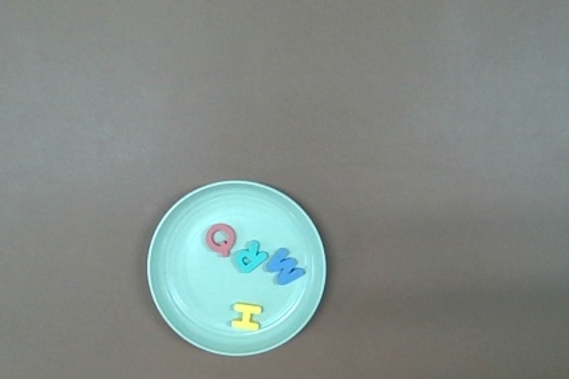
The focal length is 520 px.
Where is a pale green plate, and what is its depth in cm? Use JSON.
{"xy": [192, 287], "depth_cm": 60.5}
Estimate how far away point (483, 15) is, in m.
0.567
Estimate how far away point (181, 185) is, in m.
0.588
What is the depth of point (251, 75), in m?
0.570
